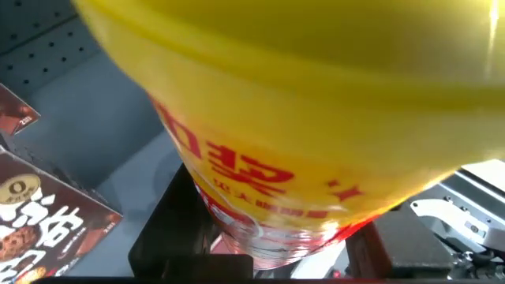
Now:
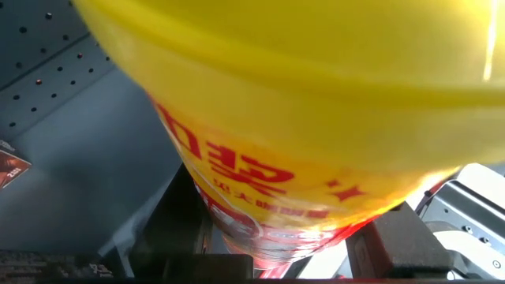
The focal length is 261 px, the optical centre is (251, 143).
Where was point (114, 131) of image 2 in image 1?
[100, 101]
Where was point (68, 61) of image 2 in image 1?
[59, 38]
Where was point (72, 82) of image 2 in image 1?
[63, 59]
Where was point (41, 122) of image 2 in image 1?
[33, 95]
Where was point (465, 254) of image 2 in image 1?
[445, 220]
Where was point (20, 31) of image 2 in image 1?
[15, 5]
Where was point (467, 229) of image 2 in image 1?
[448, 199]
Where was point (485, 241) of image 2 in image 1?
[465, 209]
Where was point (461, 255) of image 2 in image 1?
[441, 221]
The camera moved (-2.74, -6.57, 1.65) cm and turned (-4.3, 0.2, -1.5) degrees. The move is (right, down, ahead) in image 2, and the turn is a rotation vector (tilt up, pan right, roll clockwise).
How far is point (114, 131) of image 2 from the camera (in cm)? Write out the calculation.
Match in image 1: (100, 101)
Lens distortion: small
With the camera's turn undone = (100, 101) rotated by (4.3, -0.2, 1.5) degrees = (98, 76)
Parallax in y = 76 - 131 = -55 px
Pixels from centre = 76 - 143 = -67 px
Depth = (focal length · move down - pixels from centre · move ahead) / parallax = (261 · (-6.57) - (-67) · 1.65) / (-55) = (-1714.77 - (-110.55)) / (-55) = -1604.22 / (-55) = 29.2 cm
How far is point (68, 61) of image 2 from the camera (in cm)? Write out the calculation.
Match in image 1: (59, 38)
Lens distortion: small
With the camera's turn undone = (59, 38) rotated by (4.3, -0.2, 1.5) degrees = (54, 9)
Parallax in y = 9 - 61 = -52 px
Pixels from centre = 9 - 143 = -134 px
Depth = (focal length · move down - pixels from centre · move ahead) / parallax = (261 · (-6.57) - (-134) · 1.65) / (-52) = (-1714.77 - (-221.1)) / (-52) = -1493.67 / (-52) = 28.7 cm
